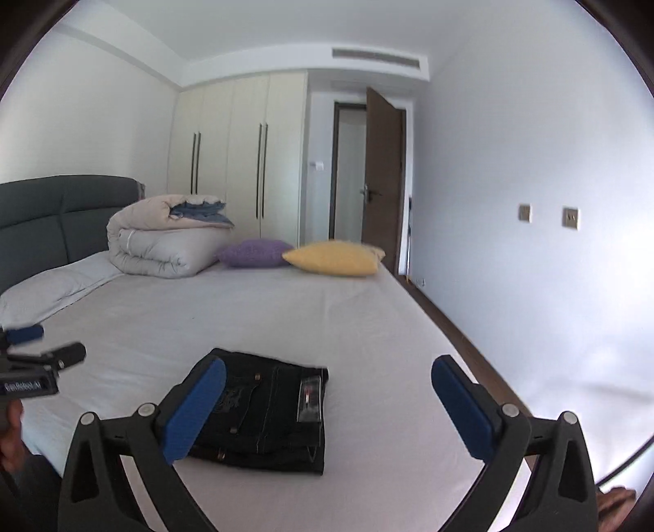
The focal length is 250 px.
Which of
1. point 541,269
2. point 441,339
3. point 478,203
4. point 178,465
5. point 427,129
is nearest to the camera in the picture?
point 178,465

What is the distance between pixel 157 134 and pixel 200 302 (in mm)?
2510

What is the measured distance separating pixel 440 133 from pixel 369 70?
3.303ft

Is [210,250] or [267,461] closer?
[267,461]

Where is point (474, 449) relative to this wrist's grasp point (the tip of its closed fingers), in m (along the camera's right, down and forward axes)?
(0.055, 0.027, -0.062)

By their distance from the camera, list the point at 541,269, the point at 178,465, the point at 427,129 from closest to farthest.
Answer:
the point at 178,465 → the point at 541,269 → the point at 427,129

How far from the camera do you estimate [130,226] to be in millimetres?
1002

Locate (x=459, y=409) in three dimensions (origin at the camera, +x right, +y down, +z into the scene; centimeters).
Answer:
(5.5, 5.2, 8.4)

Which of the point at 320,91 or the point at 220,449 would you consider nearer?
the point at 220,449

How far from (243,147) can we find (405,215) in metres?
1.959

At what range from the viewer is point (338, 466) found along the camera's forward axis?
28.2cm

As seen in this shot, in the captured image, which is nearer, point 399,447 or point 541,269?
point 399,447

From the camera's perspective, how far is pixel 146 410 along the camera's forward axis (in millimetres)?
64

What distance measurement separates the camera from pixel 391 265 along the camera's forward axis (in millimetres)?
2756

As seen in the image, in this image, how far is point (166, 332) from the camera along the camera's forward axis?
0.595 meters

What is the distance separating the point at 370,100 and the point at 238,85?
148.9 cm

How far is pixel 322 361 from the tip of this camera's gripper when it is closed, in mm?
420

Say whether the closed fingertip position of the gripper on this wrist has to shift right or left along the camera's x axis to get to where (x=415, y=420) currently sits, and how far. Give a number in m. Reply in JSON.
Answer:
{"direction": "right", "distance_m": 0.150}

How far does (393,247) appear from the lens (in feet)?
8.881

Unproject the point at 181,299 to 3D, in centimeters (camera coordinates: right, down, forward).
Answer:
(-53.4, 6.3, 81.5)

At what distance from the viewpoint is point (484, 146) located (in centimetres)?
130.9

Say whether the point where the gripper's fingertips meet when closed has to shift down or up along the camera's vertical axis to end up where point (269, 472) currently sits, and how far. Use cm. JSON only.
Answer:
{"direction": "down", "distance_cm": 22.2}

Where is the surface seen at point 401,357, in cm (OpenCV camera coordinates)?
(17.1, 17.3, 54.3)

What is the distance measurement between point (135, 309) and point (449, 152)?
7.823 ft

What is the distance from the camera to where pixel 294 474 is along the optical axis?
0.269 meters

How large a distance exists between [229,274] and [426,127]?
2392 mm

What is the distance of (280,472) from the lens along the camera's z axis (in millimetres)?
268
